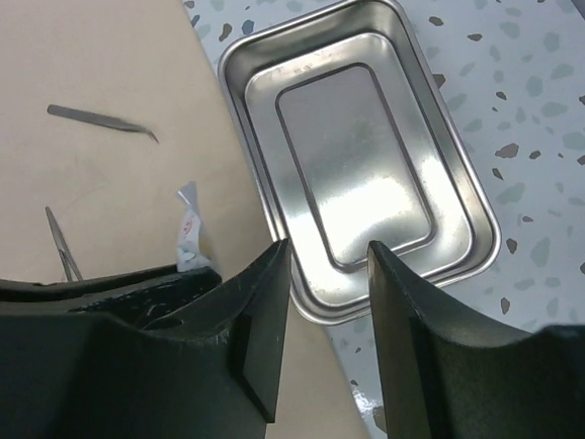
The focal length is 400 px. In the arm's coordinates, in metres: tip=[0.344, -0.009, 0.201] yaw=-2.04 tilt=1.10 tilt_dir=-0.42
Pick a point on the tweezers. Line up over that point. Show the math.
Tweezers: pixel (104, 120)
Going straight down, the gripper lands at: (353, 274)
Offset right in the image ≈ -0.227 m
Offset up in the image ≈ 0.138 m
Image right, in the arm's axes = (cos(yaw), sin(yaw)) = (cos(-2.04), sin(-2.04)) = (-0.452, -0.892)
Image up, in the arm's axes = (-sin(yaw), cos(yaw)) = (0.892, -0.452)
Move = offset right · image right + offset up · image up = -0.227 · (-0.452, -0.892) + 0.138 · (0.892, -0.452) = (0.226, 0.140) m
Target = tip + move = (0.344, -0.009) + (0.226, 0.140) = (0.570, 0.131) m
Distance to move = √(0.226² + 0.140²) = 0.266 m
Lined up to begin with (within 0.02 m)? 0.266 ≥ 0.02, so no
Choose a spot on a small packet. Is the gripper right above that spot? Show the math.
Small packet: pixel (194, 252)
Going straight down, the gripper lands at: (353, 274)
Offset right in the image ≈ -0.077 m
Offset up in the image ≈ 0.004 m
Image right, in the arm's axes = (cos(yaw), sin(yaw)) = (cos(-2.04), sin(-2.04)) = (-0.452, -0.892)
Image up, in the arm's axes = (-sin(yaw), cos(yaw)) = (0.892, -0.452)
Move = offset right · image right + offset up · image up = -0.077 · (-0.452, -0.892) + 0.004 · (0.892, -0.452) = (0.038, 0.067) m
Target = tip + move = (0.344, -0.009) + (0.038, 0.067) = (0.382, 0.058) m
Distance to move = √(0.038² + 0.067²) = 0.077 m
Lined up (within 0.02 m)? 0.077 ≥ 0.02, so no
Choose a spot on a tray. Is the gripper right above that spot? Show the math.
Tray: pixel (354, 150)
Going straight down, the gripper lands at: (353, 274)
Offset right in the image ≈ 0.003 m
Offset up in the image ≈ 0.106 m
Image right, in the arm's axes = (cos(yaw), sin(yaw)) = (cos(-2.04), sin(-2.04)) = (-0.452, -0.892)
Image up, in the arm's axes = (-sin(yaw), cos(yaw)) = (0.892, -0.452)
Move = offset right · image right + offset up · image up = 0.003 · (-0.452, -0.892) + 0.106 · (0.892, -0.452) = (0.093, -0.051) m
Target = tip + move = (0.344, -0.009) + (0.093, -0.051) = (0.437, -0.060) m
Distance to move = √(0.093² + (-0.051)²) = 0.106 m
Lined up (within 0.02 m)? 0.106 ≥ 0.02, so no
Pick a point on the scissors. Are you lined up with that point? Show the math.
Scissors: pixel (68, 262)
Going straight down, the gripper lands at: (353, 274)
Offset right in the image ≈ -0.250 m
Offset up in the image ≈ 0.010 m
Image right, in the arm's axes = (cos(yaw), sin(yaw)) = (cos(-2.04), sin(-2.04)) = (-0.452, -0.892)
Image up, in the arm's axes = (-sin(yaw), cos(yaw)) = (0.892, -0.452)
Move = offset right · image right + offset up · image up = -0.250 · (-0.452, -0.892) + 0.010 · (0.892, -0.452) = (0.122, 0.218) m
Target = tip + move = (0.344, -0.009) + (0.122, 0.218) = (0.466, 0.209) m
Distance to move = √(0.122² + 0.218²) = 0.250 m
Lined up (within 0.02 m)? 0.250 ≥ 0.02, so no
